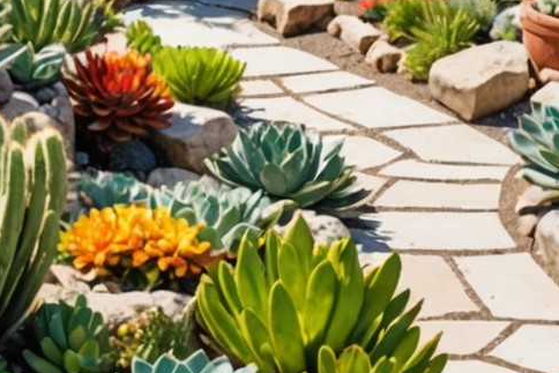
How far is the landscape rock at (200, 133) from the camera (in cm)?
718.8
